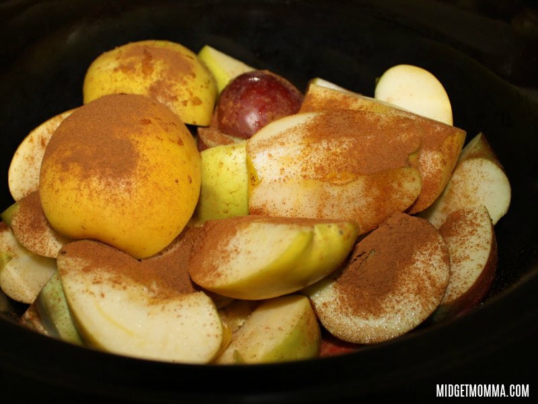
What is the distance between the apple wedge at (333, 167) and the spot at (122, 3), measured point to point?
163 millimetres
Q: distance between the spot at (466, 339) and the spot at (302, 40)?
222 millimetres
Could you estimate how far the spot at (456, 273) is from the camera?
326 millimetres
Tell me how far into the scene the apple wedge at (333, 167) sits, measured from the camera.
324 millimetres
